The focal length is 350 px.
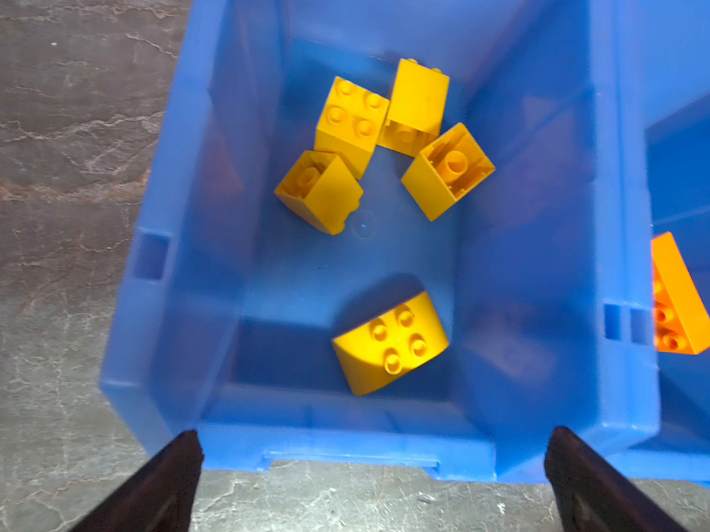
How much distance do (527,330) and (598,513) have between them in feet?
0.27

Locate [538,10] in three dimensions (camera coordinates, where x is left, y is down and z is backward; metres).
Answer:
(-0.091, -0.119, -0.165)

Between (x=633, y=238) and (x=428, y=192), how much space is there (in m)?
0.10

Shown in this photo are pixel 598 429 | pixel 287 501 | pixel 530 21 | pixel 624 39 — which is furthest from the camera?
pixel 287 501

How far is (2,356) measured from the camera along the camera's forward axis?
0.18m

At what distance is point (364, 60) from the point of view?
0.23 m

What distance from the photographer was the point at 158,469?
83 mm

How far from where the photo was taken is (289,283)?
0.21m

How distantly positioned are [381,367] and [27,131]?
0.23 metres

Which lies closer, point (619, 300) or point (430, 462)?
point (619, 300)

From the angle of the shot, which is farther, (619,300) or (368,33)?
(368,33)

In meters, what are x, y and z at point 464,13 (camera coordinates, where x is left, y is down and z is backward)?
(-0.061, -0.132, -0.187)

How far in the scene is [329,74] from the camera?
0.23m

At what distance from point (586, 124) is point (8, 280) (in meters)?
0.28

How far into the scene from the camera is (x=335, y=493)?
0.654 feet

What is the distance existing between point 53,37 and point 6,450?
8.22 inches

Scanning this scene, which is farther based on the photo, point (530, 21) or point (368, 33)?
point (368, 33)

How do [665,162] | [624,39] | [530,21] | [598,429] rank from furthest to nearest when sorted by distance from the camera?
[665,162] > [530,21] > [624,39] > [598,429]

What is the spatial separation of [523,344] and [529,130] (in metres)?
0.09

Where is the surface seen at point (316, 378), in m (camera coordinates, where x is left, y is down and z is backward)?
(0.021, 0.059, -0.202)

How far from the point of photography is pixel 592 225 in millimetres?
119

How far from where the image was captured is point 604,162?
12.1cm

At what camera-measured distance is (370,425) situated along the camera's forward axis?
6.32 inches
